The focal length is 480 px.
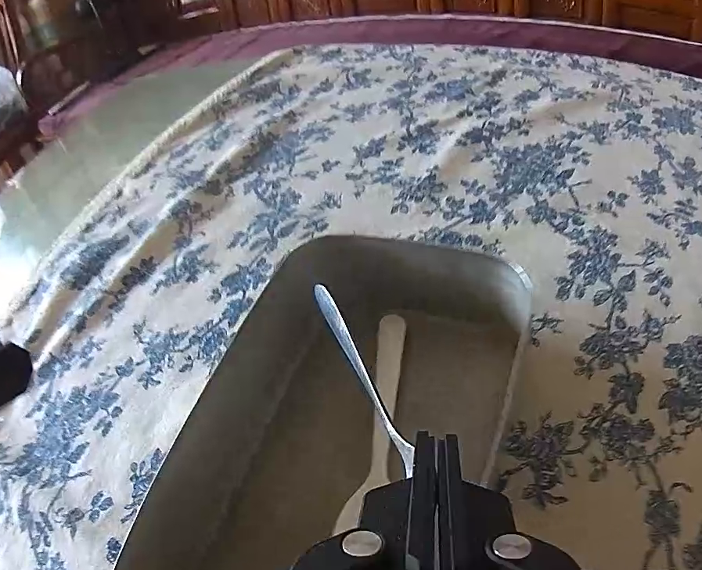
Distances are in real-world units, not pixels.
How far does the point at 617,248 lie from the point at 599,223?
0.02 meters

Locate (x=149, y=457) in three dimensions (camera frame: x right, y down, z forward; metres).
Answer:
(-0.115, 0.092, 0.240)

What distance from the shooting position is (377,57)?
583 mm

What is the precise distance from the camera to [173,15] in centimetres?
151.1

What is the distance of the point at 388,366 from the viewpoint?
0.24 meters

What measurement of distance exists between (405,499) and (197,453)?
0.421 feet

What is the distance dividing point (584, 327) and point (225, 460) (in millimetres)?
195

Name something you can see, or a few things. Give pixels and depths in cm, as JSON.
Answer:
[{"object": "white plastic spoon", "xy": [387, 382], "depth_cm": 23.3}, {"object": "grey metal tray", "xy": [250, 367], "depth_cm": 22.2}]

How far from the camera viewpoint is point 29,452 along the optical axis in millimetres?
260

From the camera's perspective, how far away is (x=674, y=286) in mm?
241

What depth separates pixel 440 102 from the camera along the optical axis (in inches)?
17.77

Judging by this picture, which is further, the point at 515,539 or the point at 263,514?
the point at 263,514

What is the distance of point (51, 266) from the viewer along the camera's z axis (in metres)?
0.41

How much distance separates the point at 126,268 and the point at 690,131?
51.0 centimetres

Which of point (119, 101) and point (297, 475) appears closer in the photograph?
point (297, 475)

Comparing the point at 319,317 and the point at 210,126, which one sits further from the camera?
the point at 210,126

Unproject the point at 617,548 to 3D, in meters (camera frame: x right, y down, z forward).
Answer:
(0.107, 0.109, 0.155)

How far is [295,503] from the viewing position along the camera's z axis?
20.5 centimetres
